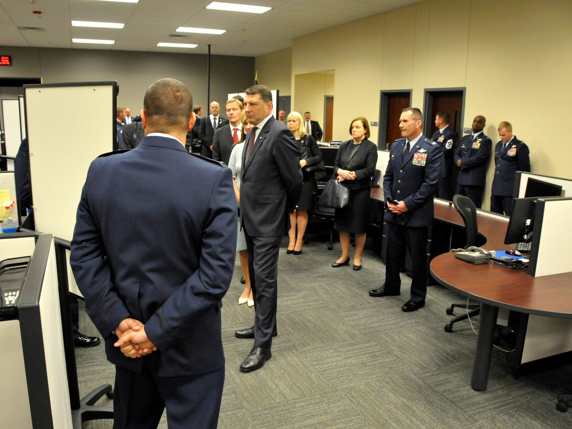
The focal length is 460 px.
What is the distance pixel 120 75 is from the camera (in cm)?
1343

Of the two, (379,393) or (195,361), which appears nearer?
(195,361)

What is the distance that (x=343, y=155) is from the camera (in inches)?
176

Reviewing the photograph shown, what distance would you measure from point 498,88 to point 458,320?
3.95 meters

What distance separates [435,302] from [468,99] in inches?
148

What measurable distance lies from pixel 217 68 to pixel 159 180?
14088mm

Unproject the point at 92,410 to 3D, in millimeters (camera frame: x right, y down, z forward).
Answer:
(-860, 874, 2049)

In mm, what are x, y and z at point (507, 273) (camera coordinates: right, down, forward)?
(1201, 320, 2519)

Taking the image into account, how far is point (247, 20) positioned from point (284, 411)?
317 inches

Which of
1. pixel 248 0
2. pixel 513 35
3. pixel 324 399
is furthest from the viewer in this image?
pixel 248 0

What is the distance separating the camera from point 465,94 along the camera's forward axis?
643cm

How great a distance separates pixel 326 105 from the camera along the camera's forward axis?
11823mm

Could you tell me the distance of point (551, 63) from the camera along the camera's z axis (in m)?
5.34

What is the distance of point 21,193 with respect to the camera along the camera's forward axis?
2774 millimetres

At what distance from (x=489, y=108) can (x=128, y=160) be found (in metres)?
5.89

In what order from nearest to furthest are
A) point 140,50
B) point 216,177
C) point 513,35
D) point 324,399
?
point 216,177
point 324,399
point 513,35
point 140,50

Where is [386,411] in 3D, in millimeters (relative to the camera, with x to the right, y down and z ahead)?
(493, 971, 2278)

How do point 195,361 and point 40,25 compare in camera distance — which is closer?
point 195,361

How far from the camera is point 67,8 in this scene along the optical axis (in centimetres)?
784

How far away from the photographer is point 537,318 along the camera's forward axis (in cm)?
247

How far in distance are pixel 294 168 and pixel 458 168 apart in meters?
4.81

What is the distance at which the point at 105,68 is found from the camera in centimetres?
1334

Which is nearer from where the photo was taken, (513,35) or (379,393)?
(379,393)
